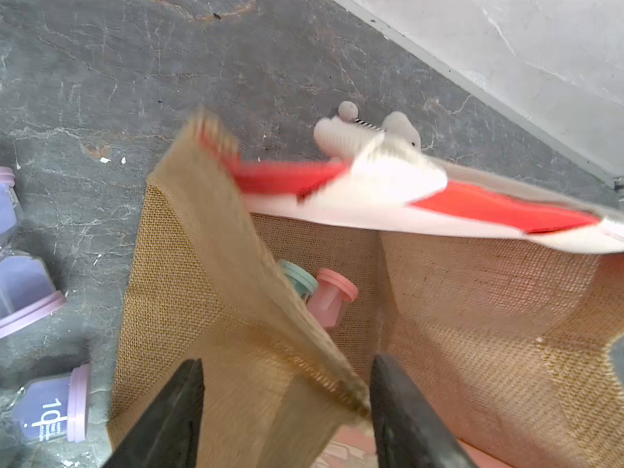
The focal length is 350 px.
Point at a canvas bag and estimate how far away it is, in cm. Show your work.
Location: (501, 319)
Endpoints: (125, 300), (613, 368)
Size in pixels = √((613 − 125)² + (368 − 300)²) = 493 px
Real size ≈ 29.9 cm
Depth = focal length × real size ÷ size in pixels = 350 × 29.9 ÷ 493 = 21.2 cm
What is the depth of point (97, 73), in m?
0.298
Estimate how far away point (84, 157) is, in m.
0.284
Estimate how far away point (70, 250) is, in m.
0.270
